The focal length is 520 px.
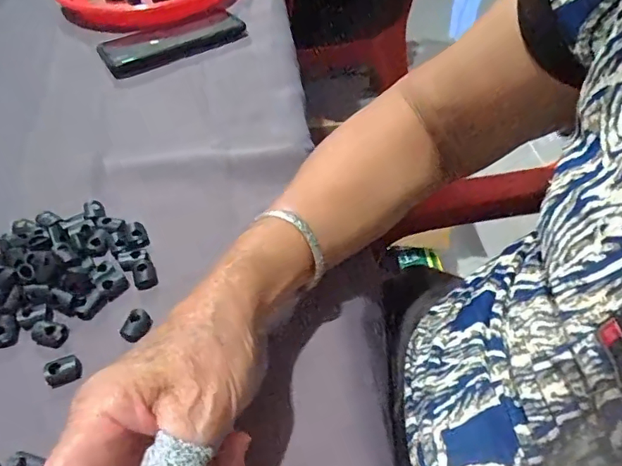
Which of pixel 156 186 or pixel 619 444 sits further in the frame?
pixel 156 186

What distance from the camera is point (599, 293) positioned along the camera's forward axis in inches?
8.88

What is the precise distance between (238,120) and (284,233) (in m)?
0.233

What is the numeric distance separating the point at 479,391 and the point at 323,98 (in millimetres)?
838

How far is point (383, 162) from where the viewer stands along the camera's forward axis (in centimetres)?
33.2

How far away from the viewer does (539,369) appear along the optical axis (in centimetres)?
25.4

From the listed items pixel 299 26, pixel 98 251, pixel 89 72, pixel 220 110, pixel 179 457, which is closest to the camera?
pixel 179 457

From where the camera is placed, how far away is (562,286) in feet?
0.815

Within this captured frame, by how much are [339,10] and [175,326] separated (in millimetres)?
819

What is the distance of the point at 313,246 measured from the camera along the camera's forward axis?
29.4 cm

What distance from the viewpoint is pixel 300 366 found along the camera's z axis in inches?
12.37

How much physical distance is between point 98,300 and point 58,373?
0.176ft

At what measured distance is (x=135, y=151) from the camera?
1.475 feet

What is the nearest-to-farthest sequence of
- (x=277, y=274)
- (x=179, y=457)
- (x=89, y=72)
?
(x=179, y=457), (x=277, y=274), (x=89, y=72)

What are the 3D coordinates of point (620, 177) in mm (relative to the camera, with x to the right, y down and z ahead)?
(127, -23, 221)

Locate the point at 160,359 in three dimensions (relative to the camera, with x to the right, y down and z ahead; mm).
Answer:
(-64, 54, 217)

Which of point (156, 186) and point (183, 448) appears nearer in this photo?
point (183, 448)

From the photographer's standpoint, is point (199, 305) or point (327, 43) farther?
point (327, 43)

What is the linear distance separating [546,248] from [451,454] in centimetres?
12.1

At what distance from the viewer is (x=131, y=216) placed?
398 mm

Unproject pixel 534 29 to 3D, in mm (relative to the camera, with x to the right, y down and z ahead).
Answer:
(126, -116, 300)

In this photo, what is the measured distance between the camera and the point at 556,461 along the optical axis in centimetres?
24.0

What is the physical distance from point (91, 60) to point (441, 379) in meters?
0.504
